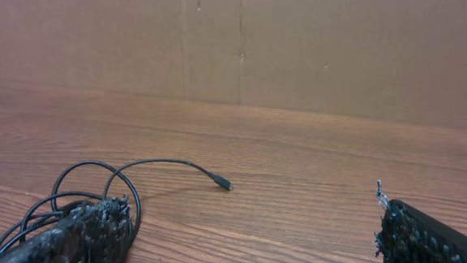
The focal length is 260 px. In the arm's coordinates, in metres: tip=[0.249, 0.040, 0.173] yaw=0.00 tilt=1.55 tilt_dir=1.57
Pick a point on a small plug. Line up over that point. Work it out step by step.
Small plug: at (220, 180)
Where the gripper would land: below the image
Gap right in the image: about -0.048 m
Gap up in the image: about 0.231 m
Image right, in the arm's axes = (cos(yaw), sin(yaw)) = (cos(0.00), sin(0.00)) = (1.000, 0.000)
Image up, in the arm's axes = (-sin(yaw), cos(yaw)) = (0.000, 1.000)
Move = gap right * image right + gap up * image up = -0.048 * (1.000, 0.000) + 0.231 * (0.000, 1.000) = (-0.048, 0.231) m
Goal = tip + move = (0.249, 0.040) + (-0.048, 0.231) = (0.201, 0.271) m
Distance to move = sqrt((-0.048)^2 + 0.231^2) = 0.236 m
Lined up before moving (within 0.02 m)? 0.236 >= 0.02, so no
